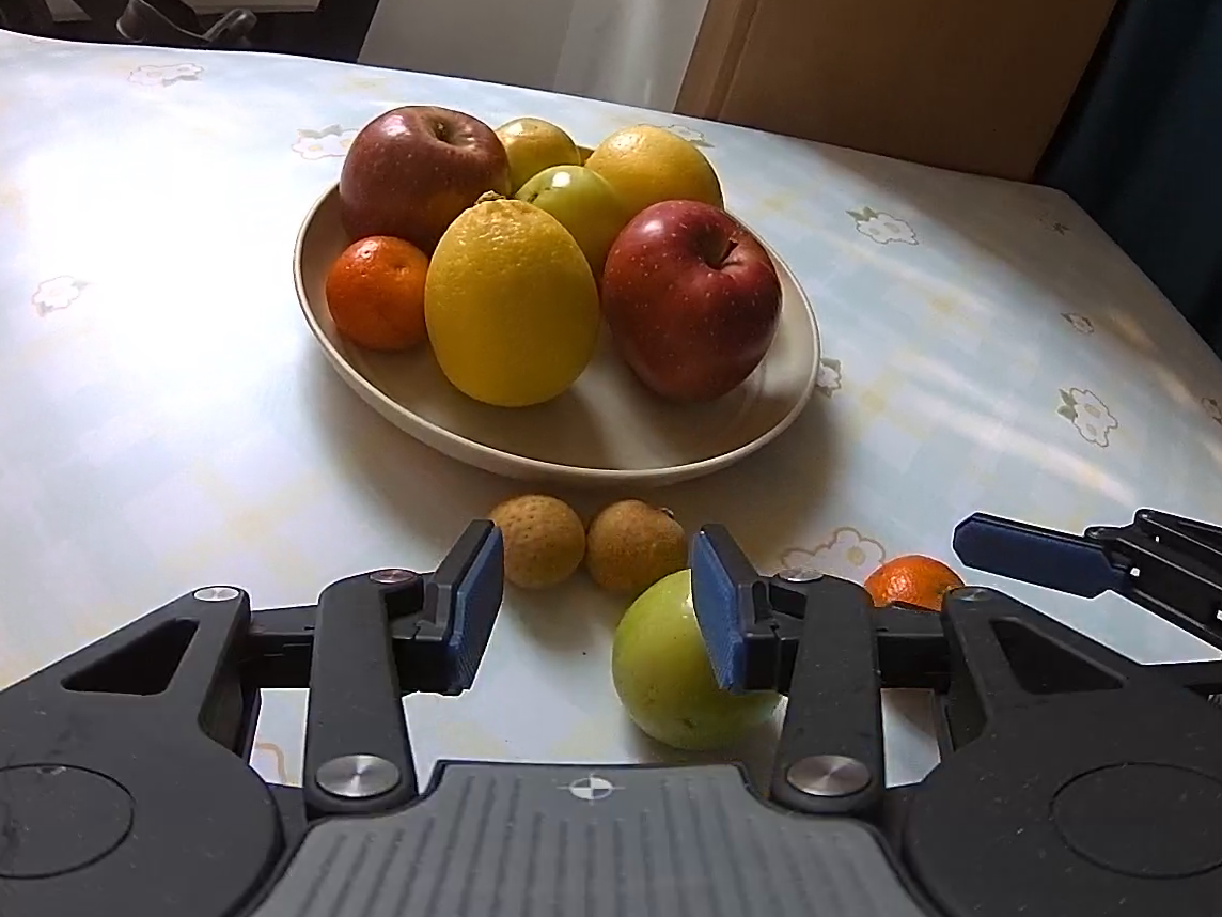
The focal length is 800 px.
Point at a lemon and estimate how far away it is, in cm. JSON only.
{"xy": [510, 300], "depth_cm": 22.9}
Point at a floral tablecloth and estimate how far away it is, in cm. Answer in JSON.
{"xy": [21, 376], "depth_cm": 22.0}
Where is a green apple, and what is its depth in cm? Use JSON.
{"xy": [671, 682], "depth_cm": 16.1}
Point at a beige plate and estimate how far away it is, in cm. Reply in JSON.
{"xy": [780, 420], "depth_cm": 25.6}
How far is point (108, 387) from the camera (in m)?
0.23
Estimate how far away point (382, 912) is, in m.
0.05
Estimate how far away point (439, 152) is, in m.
0.27
